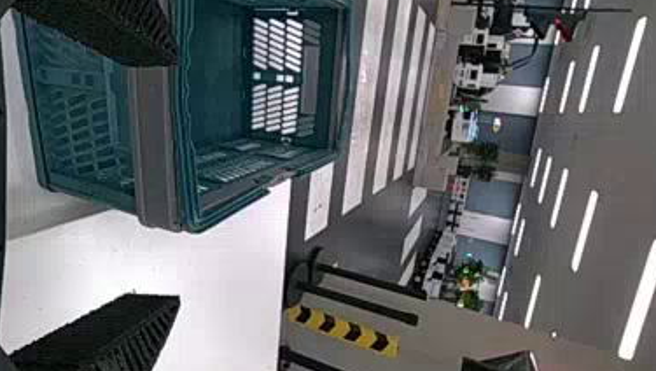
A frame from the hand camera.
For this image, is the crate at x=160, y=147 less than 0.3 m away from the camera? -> Yes
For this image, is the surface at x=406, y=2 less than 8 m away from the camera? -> Yes
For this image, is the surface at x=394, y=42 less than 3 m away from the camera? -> No
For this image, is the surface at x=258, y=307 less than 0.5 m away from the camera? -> No
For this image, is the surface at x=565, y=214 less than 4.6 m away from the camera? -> No
